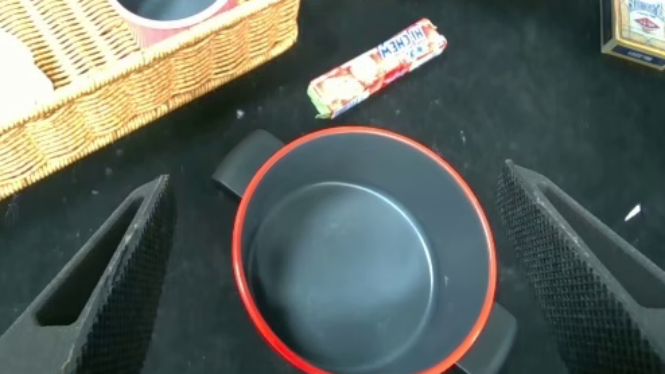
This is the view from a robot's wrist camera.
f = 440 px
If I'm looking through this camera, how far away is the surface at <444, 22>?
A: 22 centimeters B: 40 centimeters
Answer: B
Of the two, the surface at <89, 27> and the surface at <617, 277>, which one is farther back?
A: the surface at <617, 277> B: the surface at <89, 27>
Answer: B
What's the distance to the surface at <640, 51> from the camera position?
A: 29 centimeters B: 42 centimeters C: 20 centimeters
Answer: B
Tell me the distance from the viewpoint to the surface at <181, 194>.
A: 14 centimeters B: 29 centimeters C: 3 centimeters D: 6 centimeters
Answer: B
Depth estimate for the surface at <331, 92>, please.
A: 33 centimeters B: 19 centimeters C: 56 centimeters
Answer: A
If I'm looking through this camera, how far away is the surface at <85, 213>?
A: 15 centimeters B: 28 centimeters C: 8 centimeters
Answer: B
